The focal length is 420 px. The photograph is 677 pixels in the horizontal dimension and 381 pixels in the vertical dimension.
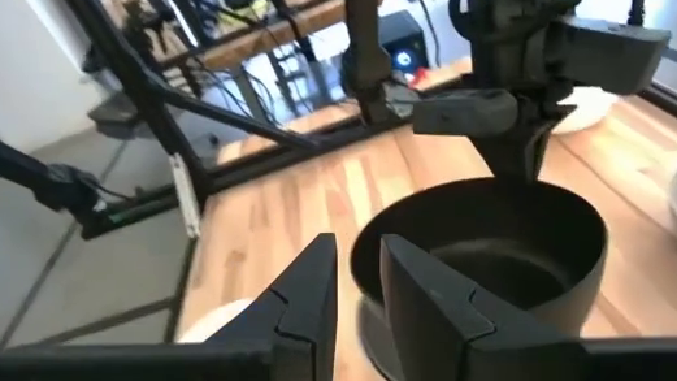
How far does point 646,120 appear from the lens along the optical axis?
579 millimetres

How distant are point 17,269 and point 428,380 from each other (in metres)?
3.236

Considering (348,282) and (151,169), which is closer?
(348,282)

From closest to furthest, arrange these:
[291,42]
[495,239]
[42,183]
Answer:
[495,239] → [42,183] → [291,42]

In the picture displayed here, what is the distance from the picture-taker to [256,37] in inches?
66.45

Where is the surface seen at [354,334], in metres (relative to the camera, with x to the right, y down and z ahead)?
(0.017, 0.161, 0.476)

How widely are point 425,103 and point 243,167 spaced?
0.617 meters

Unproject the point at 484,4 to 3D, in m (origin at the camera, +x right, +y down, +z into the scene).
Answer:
(0.094, -0.120, 0.269)

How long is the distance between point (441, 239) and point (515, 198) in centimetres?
7.5

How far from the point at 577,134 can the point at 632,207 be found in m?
0.159

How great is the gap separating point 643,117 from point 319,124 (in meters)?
0.548

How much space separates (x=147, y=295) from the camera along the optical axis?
1.965m

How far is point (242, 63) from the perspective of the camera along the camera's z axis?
1775 millimetres

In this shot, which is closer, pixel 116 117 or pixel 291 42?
pixel 291 42

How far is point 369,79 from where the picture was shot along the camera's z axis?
2.329 feet

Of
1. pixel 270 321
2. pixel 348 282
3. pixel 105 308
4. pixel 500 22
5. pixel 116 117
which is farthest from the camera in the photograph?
pixel 116 117

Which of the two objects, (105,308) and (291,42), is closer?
(291,42)

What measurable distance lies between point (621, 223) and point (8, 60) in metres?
4.492

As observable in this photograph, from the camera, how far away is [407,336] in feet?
0.289

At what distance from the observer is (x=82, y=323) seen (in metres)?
1.961

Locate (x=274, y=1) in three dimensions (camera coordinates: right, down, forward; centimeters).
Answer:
(-26.4, -78.2, 171.6)

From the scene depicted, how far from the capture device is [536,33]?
26.4 cm

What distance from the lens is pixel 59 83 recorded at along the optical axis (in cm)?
363.7
